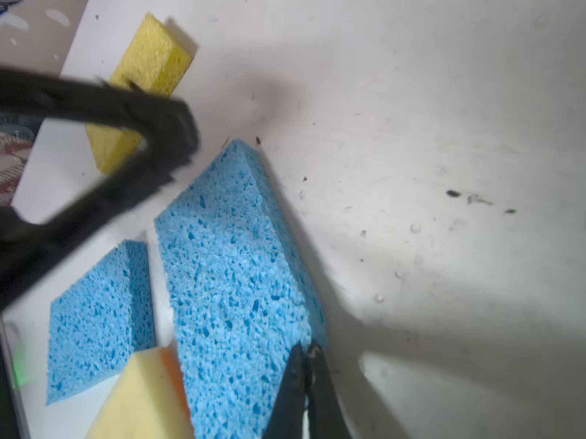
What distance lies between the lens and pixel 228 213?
0.411ft

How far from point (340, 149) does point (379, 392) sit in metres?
0.094

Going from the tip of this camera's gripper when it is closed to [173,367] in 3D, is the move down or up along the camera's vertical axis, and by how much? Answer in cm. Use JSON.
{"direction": "down", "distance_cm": 3.0}

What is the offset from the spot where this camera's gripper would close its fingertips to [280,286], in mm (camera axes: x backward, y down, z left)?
(-7, -24, 9)

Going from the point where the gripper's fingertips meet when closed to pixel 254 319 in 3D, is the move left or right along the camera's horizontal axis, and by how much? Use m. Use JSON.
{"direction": "left", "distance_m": 0.020}

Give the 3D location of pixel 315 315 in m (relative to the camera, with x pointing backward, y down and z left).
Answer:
(-0.098, 0.035, -0.009)

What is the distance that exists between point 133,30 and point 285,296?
33.2 centimetres

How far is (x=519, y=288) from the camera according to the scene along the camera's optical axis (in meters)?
0.073

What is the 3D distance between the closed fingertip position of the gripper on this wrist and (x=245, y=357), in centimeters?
2.6

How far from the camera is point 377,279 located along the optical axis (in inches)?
3.78

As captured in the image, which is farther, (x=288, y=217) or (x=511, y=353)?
(x=288, y=217)

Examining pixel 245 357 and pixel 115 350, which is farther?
pixel 115 350

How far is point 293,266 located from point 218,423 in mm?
70

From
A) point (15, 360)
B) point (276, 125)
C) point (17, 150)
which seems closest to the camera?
point (276, 125)

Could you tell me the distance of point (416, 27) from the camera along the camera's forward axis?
0.105 metres

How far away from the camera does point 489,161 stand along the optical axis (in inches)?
3.25

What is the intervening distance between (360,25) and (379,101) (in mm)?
44

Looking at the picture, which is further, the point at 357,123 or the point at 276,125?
the point at 276,125

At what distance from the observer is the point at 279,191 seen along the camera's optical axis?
130 mm

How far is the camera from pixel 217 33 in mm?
188

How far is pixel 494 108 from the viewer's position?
0.276 feet

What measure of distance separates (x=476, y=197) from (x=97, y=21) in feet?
1.617

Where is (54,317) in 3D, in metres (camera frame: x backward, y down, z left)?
(-0.218, 0.077, 0.198)

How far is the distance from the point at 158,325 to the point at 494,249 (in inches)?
7.32

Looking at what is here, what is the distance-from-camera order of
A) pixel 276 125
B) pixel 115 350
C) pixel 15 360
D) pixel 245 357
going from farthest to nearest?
pixel 15 360
pixel 115 350
pixel 276 125
pixel 245 357

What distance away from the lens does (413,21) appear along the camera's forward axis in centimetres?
10.6

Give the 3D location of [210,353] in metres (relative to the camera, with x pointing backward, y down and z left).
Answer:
(-0.116, 0.057, 0.037)
